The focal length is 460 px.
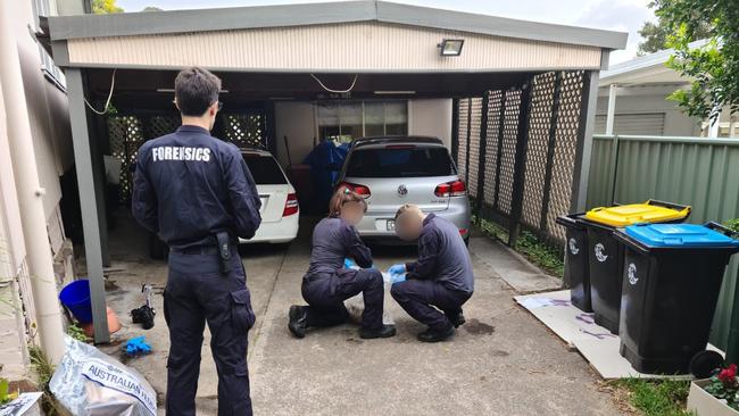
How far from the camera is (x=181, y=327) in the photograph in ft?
7.98

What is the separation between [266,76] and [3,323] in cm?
430

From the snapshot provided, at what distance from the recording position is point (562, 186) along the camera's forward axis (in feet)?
19.4

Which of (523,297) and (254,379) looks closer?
(254,379)

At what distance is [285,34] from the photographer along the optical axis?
3.66 meters

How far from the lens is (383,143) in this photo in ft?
19.7

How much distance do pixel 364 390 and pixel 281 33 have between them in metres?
2.75

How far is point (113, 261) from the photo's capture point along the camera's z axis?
618cm

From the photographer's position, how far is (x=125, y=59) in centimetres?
341

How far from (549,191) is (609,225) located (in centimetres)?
267

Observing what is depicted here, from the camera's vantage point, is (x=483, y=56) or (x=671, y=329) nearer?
(x=671, y=329)

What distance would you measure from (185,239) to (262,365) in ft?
5.15

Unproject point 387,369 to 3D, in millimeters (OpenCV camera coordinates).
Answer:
(130, 1196, 3412)

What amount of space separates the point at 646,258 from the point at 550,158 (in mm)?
3329

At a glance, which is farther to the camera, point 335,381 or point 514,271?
point 514,271

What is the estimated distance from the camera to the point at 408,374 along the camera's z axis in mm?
3344

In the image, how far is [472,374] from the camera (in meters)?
3.35

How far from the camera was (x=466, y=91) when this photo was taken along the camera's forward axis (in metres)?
7.67

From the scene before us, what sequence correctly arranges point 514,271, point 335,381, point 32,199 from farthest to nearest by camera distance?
point 514,271, point 335,381, point 32,199

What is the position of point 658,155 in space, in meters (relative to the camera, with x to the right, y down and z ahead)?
(2.68, -0.49, 4.29)

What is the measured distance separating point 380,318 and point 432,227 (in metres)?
0.91

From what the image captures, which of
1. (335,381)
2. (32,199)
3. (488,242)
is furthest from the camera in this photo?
(488,242)

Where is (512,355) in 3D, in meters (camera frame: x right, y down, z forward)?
(1.12, 1.16, 3.63)
